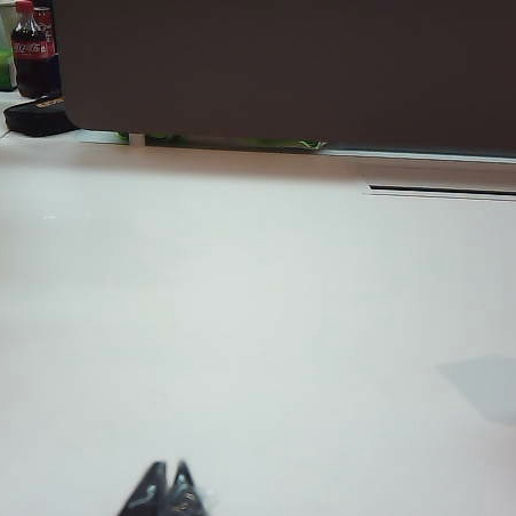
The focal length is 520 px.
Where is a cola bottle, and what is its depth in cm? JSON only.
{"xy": [30, 42], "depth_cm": 95.6}
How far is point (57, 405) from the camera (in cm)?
31.9
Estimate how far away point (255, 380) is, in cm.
34.5
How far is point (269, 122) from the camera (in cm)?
74.7
